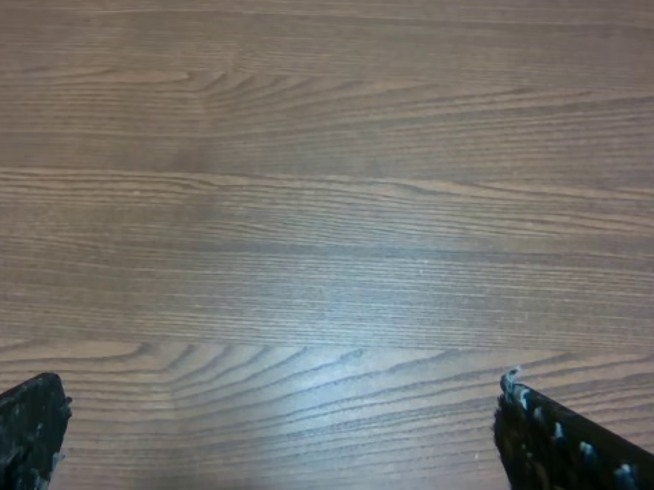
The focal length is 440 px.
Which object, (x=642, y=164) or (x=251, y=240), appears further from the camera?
(x=642, y=164)

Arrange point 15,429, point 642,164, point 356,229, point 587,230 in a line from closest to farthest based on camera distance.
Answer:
point 15,429
point 356,229
point 587,230
point 642,164

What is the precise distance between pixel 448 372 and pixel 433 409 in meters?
0.033

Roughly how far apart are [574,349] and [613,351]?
0.035m

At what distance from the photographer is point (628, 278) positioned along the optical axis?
429 mm

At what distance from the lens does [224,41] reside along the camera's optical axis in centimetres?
47.5

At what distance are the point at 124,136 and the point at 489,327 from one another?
0.382m

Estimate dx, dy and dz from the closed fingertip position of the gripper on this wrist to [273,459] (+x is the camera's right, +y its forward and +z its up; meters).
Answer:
(-0.032, 0.240, -0.130)

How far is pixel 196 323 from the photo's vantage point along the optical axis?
1.189ft

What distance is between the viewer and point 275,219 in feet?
1.330

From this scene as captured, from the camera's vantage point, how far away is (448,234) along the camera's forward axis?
0.423 m

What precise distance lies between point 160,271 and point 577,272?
376 mm

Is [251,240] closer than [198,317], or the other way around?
[198,317]

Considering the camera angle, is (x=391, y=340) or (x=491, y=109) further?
(x=491, y=109)

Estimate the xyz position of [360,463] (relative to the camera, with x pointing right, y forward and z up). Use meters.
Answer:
(0.025, 0.342, -0.168)

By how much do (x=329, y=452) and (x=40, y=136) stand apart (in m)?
0.392

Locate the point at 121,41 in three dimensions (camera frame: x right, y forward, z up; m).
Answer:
(-0.222, 0.459, 0.221)

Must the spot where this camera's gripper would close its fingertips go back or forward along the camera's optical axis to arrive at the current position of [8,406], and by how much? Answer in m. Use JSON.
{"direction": "back", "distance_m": 0.023}

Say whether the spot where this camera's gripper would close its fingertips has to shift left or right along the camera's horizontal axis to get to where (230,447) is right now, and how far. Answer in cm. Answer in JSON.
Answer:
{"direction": "left", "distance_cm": 6.4}

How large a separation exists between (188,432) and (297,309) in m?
0.129

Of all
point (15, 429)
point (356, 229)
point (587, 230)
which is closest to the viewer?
point (15, 429)

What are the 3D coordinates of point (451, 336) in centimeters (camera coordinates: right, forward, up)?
(10.5, 38.8, -7.9)

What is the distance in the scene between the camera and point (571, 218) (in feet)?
1.460

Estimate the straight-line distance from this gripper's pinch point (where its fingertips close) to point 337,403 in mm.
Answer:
277

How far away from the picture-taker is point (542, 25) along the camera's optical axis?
0.538m

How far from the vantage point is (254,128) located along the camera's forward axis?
0.438 metres

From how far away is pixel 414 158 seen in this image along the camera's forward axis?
1.471ft
